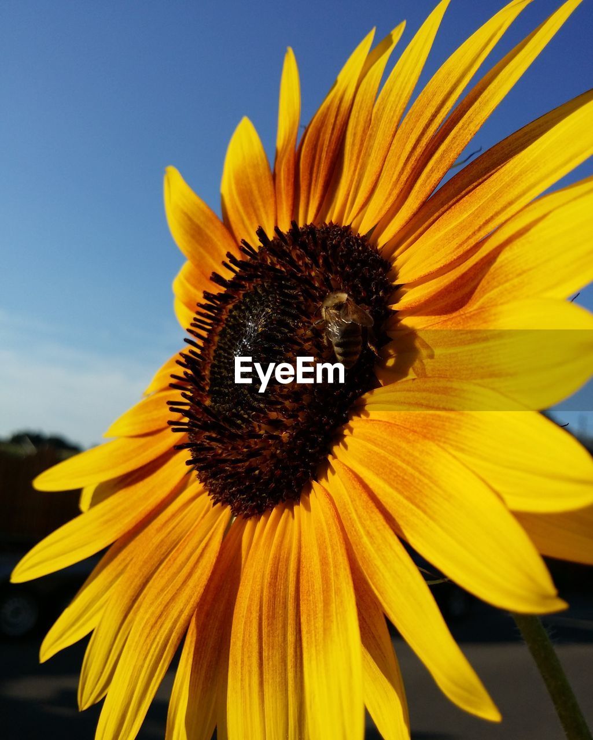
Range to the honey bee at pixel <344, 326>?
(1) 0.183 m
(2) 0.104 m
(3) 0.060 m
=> (1)
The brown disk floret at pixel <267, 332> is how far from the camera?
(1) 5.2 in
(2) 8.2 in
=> (2)
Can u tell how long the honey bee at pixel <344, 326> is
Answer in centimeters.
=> 1.3 cm
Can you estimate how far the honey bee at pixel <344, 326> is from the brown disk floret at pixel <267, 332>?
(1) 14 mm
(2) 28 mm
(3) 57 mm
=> (2)
